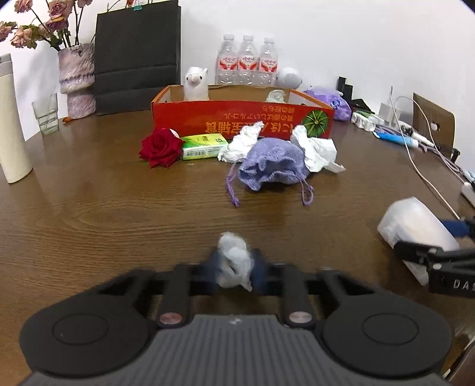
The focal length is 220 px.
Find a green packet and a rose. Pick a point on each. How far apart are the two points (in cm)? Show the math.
Green packet: at (203, 145), depth ≈ 29.5 cm
Rose: at (160, 148), depth ≈ 27.1 cm
Offset across the image ≈ 5.4 cm
Depth offset = 29.5 - 27.1 = 2.4 cm
Distance = √(offset across the image² + depth offset²) = √(5.4² + 2.4²) = 5.9 cm
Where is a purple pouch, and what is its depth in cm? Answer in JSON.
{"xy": [274, 160], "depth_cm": 21.7}
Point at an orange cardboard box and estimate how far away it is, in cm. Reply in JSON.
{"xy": [231, 107], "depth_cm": 32.9}
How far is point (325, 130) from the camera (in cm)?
38.0
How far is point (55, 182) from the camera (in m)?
0.242
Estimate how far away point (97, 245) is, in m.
0.167
